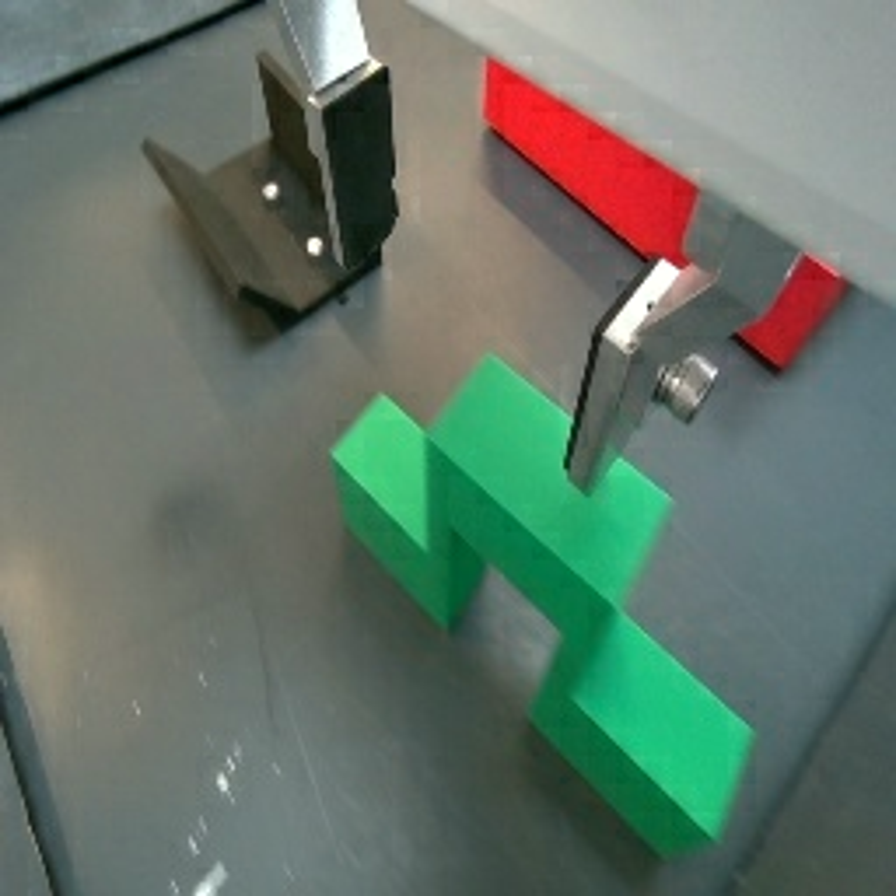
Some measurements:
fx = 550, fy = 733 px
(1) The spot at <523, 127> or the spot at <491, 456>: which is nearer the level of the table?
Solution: the spot at <523, 127>
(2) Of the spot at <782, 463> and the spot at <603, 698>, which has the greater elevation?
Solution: the spot at <603, 698>
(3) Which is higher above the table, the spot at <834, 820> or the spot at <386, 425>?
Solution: the spot at <386, 425>
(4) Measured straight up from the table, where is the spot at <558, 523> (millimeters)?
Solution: 99 millimeters
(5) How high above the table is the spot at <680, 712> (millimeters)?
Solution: 45 millimeters
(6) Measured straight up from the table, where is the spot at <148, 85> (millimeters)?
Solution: 0 millimeters
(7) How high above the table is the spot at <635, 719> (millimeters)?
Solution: 44 millimeters
